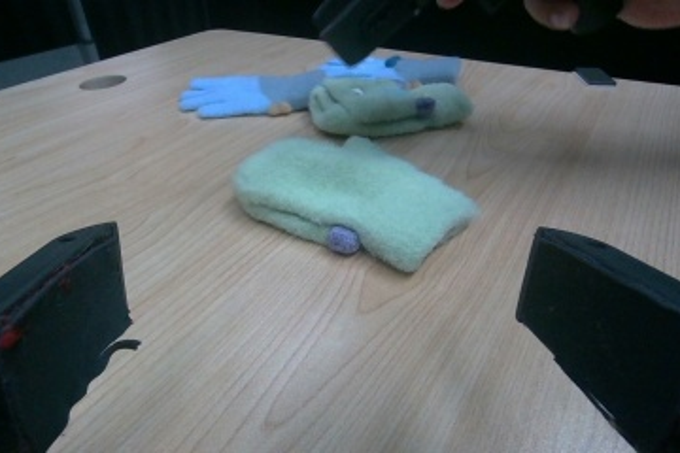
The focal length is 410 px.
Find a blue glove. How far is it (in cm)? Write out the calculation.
Position in the image: (223, 97)
Edge pixels: (179, 104), (460, 66)
Span in pixels = sqrt((460 - 179)^2 + (104 - 66)^2) = 284 px
Actual span: about 25.2 cm
Depth = focal length * actual span / span in pixels = 410 * 25.2 / 284 = 36.4 cm
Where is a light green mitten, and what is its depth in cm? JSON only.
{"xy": [337, 193], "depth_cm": 20.4}
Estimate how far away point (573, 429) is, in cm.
12.5
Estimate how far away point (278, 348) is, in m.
0.155
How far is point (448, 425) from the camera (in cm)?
12.8
